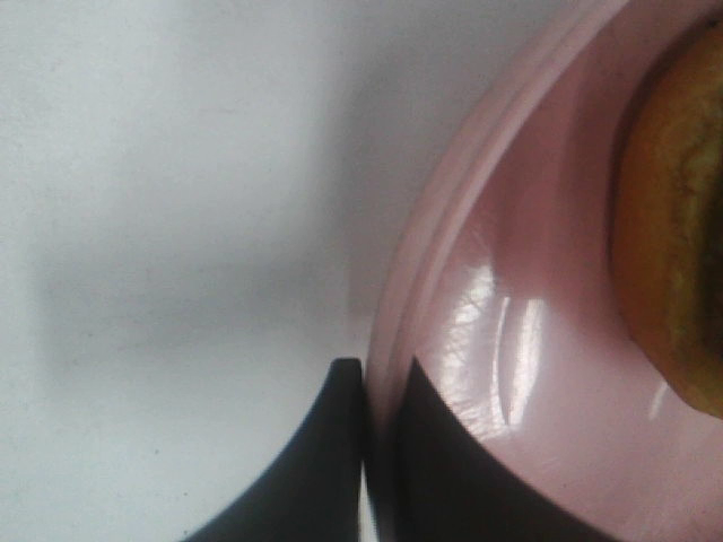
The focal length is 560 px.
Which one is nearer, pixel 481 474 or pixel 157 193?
pixel 481 474

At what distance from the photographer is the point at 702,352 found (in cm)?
11.9

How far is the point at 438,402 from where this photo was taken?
0.099m

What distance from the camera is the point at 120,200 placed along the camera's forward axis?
116mm

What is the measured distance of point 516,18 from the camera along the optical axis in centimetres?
12.5

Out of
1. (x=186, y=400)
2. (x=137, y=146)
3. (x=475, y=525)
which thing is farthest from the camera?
(x=186, y=400)

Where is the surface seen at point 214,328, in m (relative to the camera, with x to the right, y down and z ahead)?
(-0.034, 0.018, 0.131)

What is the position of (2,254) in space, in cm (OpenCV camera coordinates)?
(-7.2, 0.1, 11.4)

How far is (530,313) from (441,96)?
53 millimetres

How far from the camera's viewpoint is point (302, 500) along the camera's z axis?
66mm

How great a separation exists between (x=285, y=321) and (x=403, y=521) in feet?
0.205

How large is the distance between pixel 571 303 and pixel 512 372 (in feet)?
0.069

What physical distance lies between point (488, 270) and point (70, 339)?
0.302 ft

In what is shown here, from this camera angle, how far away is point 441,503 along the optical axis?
0.068 meters

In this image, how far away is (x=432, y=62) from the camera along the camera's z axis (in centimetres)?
12.3

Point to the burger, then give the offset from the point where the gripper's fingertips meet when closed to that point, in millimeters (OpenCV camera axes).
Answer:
(677, 225), offset (64, -36, -5)

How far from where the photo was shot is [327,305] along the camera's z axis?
0.135 metres

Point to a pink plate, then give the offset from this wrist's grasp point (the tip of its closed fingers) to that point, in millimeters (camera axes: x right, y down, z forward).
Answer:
[532,340], offset (40, -10, 12)

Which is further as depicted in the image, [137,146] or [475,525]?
[137,146]
